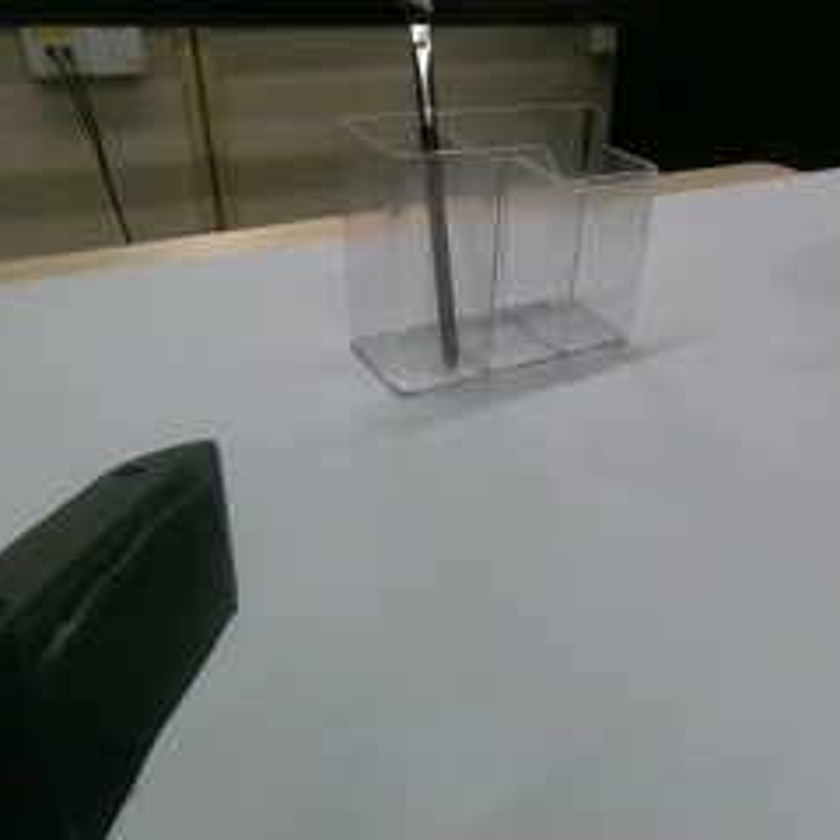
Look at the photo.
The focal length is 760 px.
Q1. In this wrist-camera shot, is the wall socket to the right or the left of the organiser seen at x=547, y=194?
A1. Left

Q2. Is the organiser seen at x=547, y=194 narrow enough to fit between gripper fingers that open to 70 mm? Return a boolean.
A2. False

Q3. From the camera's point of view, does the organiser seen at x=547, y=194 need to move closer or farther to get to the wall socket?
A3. Farther

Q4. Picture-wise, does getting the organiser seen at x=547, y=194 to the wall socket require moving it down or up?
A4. Up

